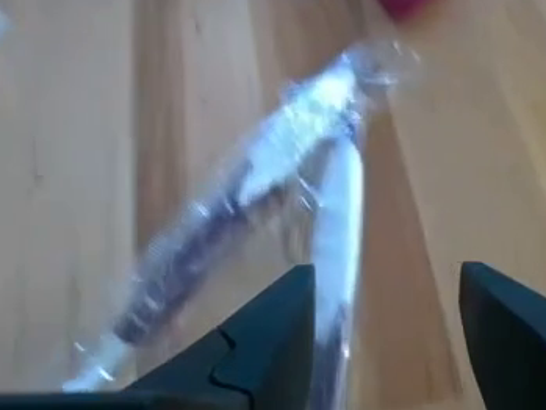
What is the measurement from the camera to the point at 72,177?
171mm

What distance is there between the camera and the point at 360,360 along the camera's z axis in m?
0.140

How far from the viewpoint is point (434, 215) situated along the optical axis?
0.156 metres

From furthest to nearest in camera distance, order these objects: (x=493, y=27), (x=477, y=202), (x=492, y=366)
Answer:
(x=493, y=27), (x=477, y=202), (x=492, y=366)

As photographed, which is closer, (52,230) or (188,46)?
(52,230)

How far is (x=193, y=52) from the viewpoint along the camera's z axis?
18.9cm

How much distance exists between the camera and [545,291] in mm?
143

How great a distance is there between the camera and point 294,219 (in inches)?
6.27

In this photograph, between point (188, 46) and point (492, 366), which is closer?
point (492, 366)

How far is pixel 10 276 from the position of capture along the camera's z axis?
0.159 metres

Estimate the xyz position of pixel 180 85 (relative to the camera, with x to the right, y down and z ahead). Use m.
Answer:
(-0.032, -0.042, 0.184)

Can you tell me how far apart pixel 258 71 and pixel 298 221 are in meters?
0.060

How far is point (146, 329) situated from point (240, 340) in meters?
0.084

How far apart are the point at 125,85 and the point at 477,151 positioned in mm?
124

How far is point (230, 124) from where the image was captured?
175mm

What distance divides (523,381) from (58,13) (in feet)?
0.656

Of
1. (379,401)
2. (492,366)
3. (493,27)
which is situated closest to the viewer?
(492,366)

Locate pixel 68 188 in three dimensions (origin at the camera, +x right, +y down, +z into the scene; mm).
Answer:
(-63, -5, 169)

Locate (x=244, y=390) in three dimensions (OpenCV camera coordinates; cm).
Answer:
(-0.3, 2.1, 5.9)

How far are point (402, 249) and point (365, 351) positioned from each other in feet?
0.107

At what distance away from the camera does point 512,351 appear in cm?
7.5

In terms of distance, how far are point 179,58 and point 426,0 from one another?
0.323 feet
